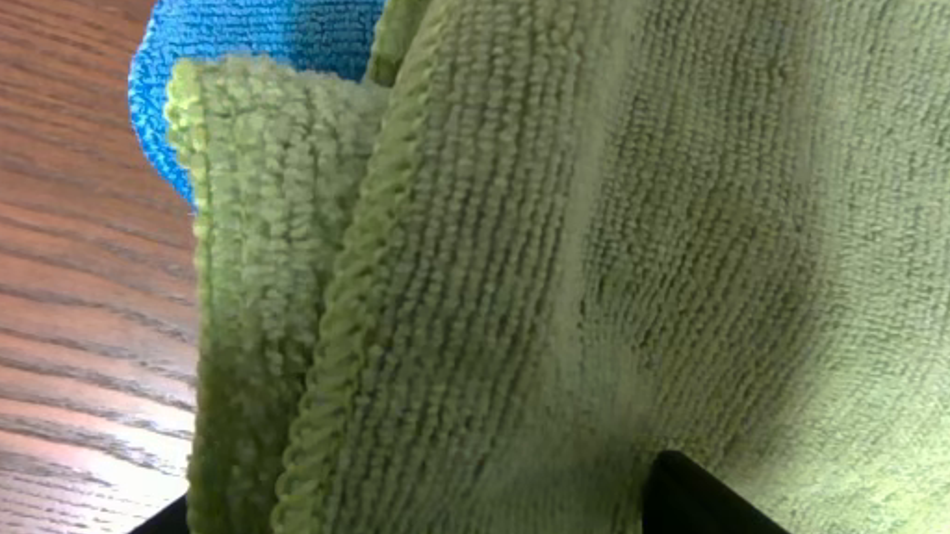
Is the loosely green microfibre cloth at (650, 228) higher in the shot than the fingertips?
Yes.
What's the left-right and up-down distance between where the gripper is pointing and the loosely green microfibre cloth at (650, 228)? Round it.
Roughly 3 centimeters to the right and 4 centimeters up.
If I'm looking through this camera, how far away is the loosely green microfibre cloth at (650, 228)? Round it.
9 centimeters.
